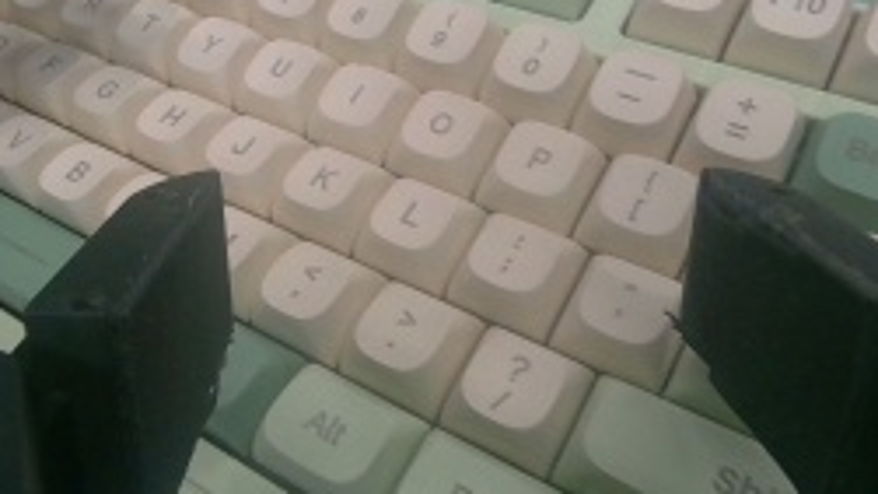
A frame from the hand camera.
Input: The Shift key at [715, 467] stays where it is. Does the question-mark key at [515, 394] need to be moved left or right to reach it?
Output: right
Input: I'm curious, is the question-mark key at [515, 394] narrower than 29 mm? (yes/no)
Output: yes
